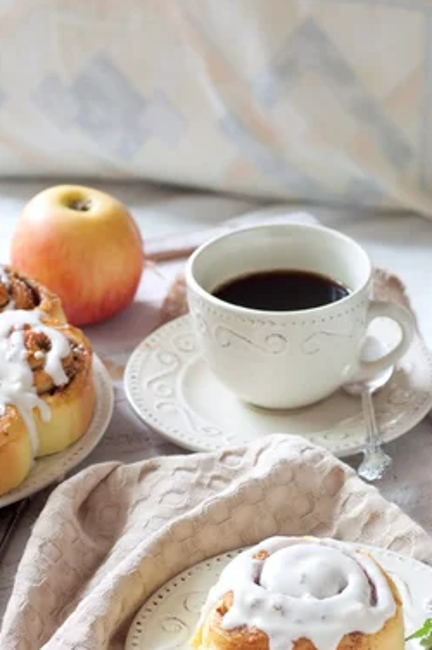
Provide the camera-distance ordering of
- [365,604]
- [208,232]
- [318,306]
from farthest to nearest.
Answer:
1. [208,232]
2. [318,306]
3. [365,604]

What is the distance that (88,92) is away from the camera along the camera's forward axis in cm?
151

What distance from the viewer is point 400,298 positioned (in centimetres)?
115

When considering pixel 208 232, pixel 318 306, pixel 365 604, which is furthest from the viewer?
pixel 208 232

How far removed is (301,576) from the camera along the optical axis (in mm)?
703

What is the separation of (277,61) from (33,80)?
0.28 meters

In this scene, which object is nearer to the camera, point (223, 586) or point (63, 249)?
point (223, 586)

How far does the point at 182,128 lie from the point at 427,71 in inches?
11.2

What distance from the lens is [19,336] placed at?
977 mm

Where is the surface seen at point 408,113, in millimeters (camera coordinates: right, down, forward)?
(216, -237, 1476)

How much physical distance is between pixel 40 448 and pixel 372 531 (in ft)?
0.86

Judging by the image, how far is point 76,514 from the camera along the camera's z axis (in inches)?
34.0

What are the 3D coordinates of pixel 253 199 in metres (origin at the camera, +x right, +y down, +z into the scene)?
(0.04, -0.15, 1.57)

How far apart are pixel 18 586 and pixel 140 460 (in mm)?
190

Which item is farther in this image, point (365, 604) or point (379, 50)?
point (379, 50)

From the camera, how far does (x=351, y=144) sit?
1.49 metres

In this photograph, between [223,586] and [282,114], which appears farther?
[282,114]

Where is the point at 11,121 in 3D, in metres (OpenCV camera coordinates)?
(-0.24, -0.24, 1.54)

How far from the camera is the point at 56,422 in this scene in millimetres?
940

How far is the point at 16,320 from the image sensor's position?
100 cm

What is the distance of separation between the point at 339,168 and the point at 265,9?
199mm

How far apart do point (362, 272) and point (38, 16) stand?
656 mm

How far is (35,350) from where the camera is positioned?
0.97 metres
